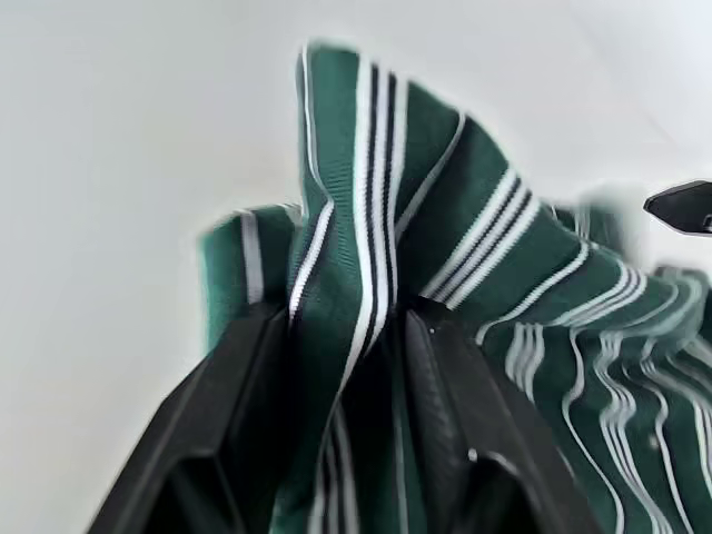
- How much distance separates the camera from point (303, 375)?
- 0.08 meters
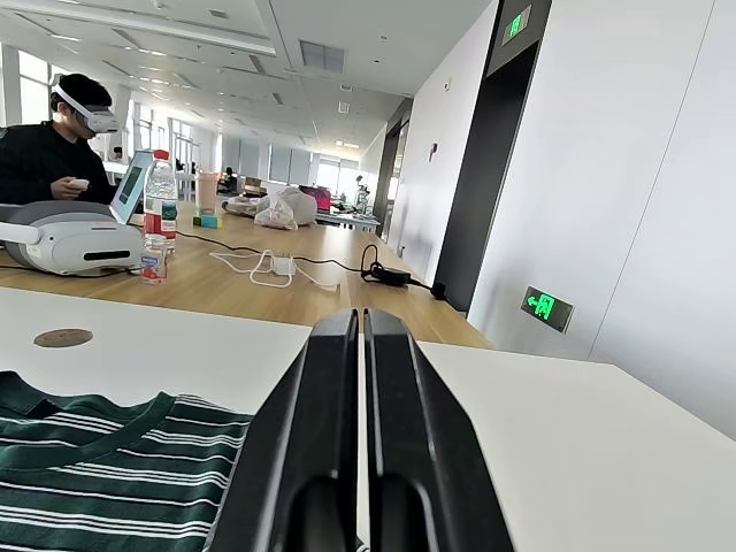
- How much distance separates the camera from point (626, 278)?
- 1.28 meters
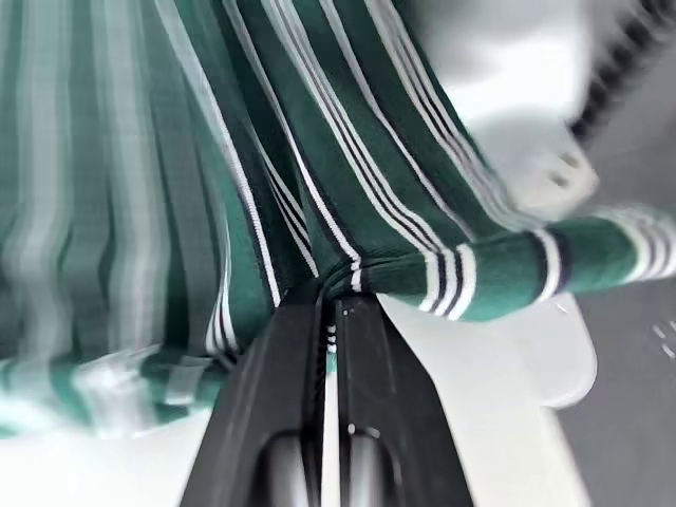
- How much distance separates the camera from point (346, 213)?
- 0.10 meters
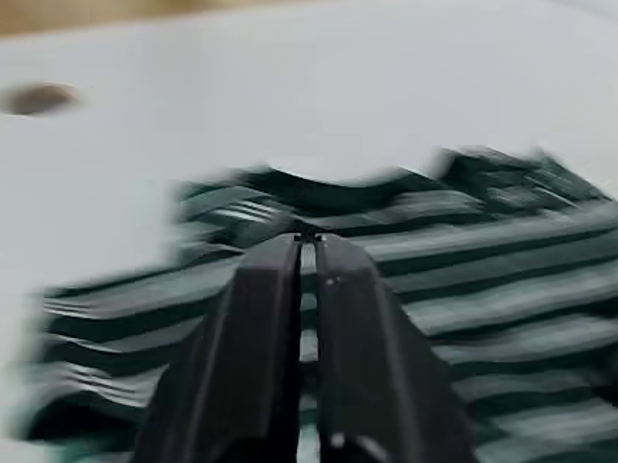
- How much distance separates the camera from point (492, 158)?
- 0.29 meters
